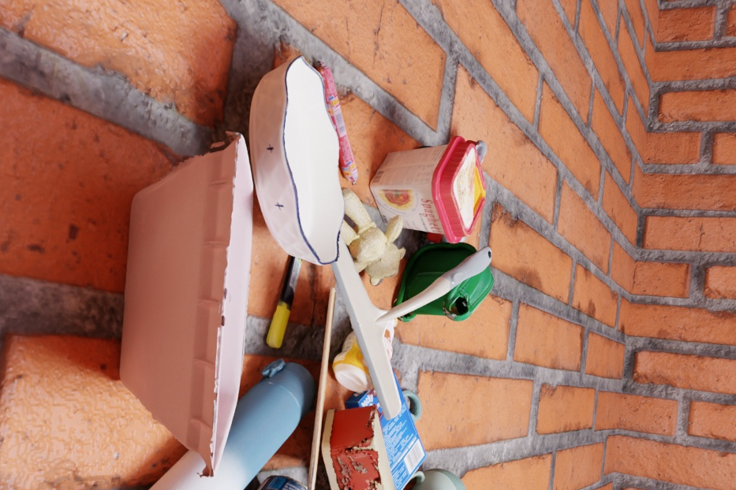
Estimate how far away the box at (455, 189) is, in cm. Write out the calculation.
Edge pixels: (457, 136), (457, 243)
Physical size parallel to the image plane ≈ 16.4 cm
Size in pixels = 243 - 136 = 107 px
Focal length ≈ 720 px
Distance from the camera = focal length × physical size / size in pixels = 720 × 16.4 / 107 = 110.4 cm
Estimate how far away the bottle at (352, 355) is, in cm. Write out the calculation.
Edge pixels: (394, 319), (348, 390)
Physical size parallel to the image plane ≈ 10.5 cm
Size in pixels = √((394 - 348)² + (390 - 319)²) = 85 px
Distance from the camera = focal length × physical size / size in pixels = 720 × 10.5 / 85 = 88.9 cm
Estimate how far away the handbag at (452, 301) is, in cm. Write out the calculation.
Edge pixels: (400, 282), (494, 282)
Physical size parallel to the image plane ≈ 13.2 cm
Size in pixels = 494 - 400 = 94 px
Distance from the camera = focal length × physical size / size in pixels = 720 × 13.2 / 94 = 101.1 cm
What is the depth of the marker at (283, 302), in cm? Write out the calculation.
Edge pixels: (298, 258), (271, 348)
Physical size parallel to the image plane ≈ 10.3 cm
Size in pixels = √((298 - 271)² + (348 - 258)²) = 94 px
Distance from the camera = focal length × physical size / size in pixels = 720 × 10.3 / 94 = 78.9 cm
